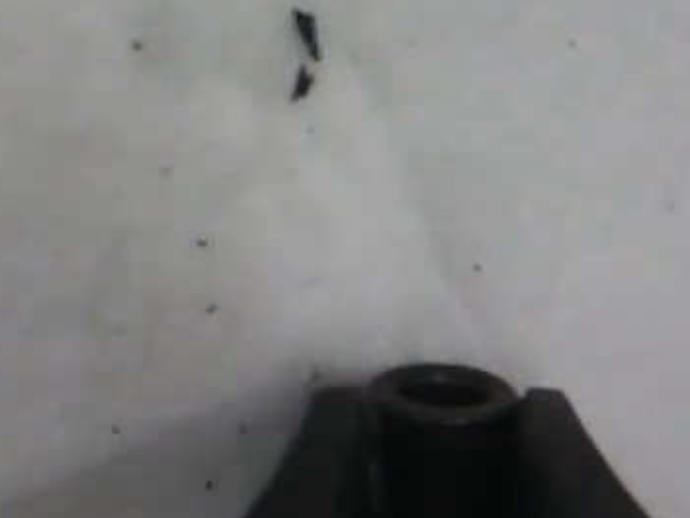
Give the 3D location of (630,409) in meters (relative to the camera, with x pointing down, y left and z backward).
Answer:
(0.024, -0.045, -0.152)

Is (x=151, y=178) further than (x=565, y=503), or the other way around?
(x=151, y=178)

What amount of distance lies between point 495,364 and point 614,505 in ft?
0.185

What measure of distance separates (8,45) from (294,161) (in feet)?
0.115

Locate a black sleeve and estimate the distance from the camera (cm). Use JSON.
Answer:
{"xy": [440, 497], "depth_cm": 10.6}

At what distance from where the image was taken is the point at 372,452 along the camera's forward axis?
0.105 meters

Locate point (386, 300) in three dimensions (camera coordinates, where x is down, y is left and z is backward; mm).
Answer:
(6, -6, -133)

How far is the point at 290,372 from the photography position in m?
0.133

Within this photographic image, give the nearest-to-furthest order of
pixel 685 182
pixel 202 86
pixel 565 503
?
pixel 565 503 < pixel 202 86 < pixel 685 182

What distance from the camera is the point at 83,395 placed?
0.415 feet

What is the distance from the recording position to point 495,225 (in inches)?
5.24

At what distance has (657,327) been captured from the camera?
0.147 metres

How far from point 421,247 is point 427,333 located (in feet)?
0.044

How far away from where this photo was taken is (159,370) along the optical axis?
0.128 metres

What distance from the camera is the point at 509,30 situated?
0.123m

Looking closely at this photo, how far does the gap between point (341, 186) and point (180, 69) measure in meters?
0.025

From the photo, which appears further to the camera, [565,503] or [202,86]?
[202,86]

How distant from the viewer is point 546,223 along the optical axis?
0.444 ft
